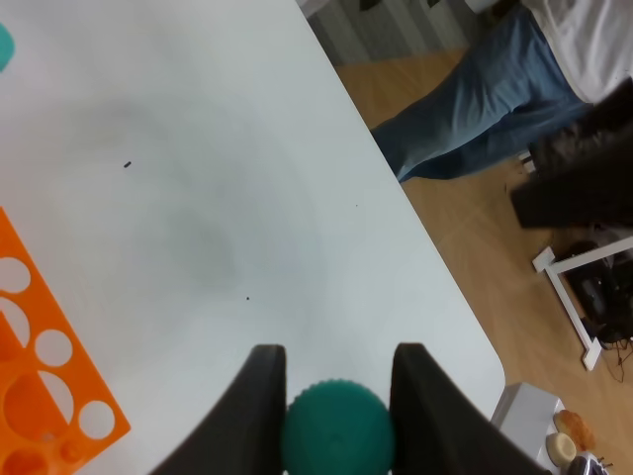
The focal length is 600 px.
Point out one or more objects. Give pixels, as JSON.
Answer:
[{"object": "rack", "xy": [45, 365]}]

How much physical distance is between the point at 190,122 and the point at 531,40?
69.0 centimetres

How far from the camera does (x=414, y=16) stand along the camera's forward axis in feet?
8.660

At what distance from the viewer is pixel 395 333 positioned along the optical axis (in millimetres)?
503

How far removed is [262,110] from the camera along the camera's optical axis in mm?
483

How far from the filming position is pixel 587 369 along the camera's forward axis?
2962mm

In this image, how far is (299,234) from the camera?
458mm

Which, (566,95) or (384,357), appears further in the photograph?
(566,95)

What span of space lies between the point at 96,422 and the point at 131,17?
0.272 metres

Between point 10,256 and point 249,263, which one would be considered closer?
point 10,256

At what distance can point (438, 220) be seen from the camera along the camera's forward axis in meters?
2.383

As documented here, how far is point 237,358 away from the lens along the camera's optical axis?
36.8cm

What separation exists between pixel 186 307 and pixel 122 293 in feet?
0.135

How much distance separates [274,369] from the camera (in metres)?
0.108

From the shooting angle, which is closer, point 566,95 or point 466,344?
point 466,344

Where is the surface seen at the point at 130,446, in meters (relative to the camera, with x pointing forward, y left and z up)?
(0.298, 0.094, -0.101)

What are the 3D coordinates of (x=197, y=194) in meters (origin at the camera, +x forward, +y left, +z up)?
(0.397, 0.082, 0.031)

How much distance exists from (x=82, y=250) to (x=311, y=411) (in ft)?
0.837
